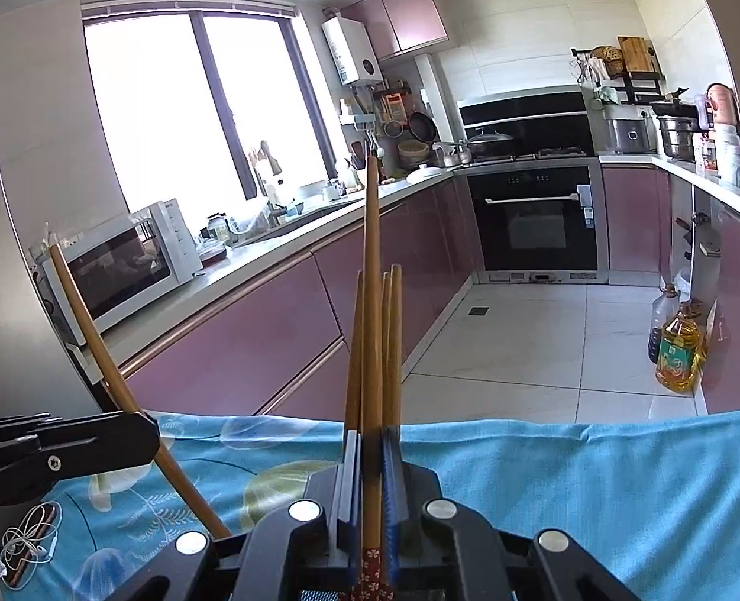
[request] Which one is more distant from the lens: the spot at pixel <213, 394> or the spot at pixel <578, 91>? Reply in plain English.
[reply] It would be the spot at pixel <578, 91>.
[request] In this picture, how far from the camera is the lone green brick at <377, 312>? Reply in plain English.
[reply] No lone green brick in view, so I can't say.
